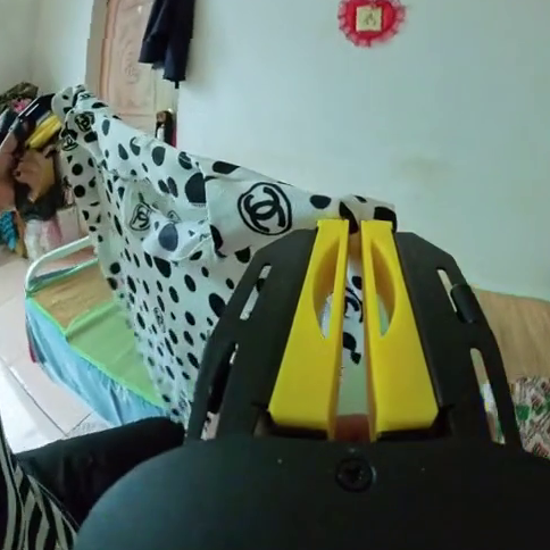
Which of the spot at pixel [322, 28] and the spot at pixel [246, 84] is at the front, depth-wise?
spot at pixel [322, 28]
What's the depth to the spot at pixel [428, 68] in metres?
1.4
Estimate the true distance between the spot at pixel [136, 88] and the spot at pixel [246, 84]. Measure in metres.
1.6
Say how far the spot at pixel [274, 167] is from the spot at pixel [428, 68]. Measure in metres.
1.3
What's the depth to the spot at pixel [136, 88] in metres?
2.8
